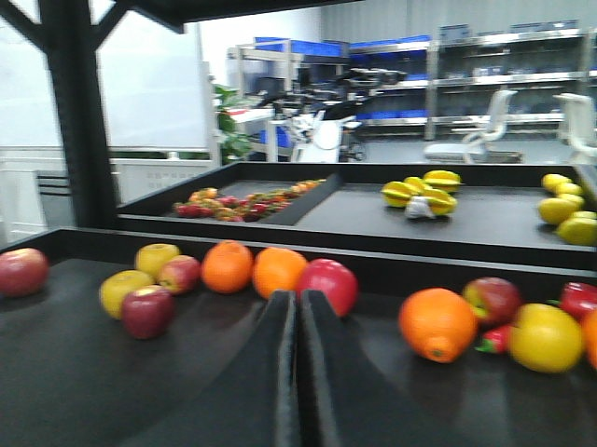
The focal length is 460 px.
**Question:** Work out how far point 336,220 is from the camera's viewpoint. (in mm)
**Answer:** about 1180 millimetres

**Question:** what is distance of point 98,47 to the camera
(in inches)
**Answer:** about 40.1 inches

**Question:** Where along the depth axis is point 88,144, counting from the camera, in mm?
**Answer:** about 1036 millimetres

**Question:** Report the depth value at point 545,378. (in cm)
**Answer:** about 55.2 centimetres

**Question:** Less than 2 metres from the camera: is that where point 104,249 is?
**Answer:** yep

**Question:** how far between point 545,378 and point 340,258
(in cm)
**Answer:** about 34.4 centimetres

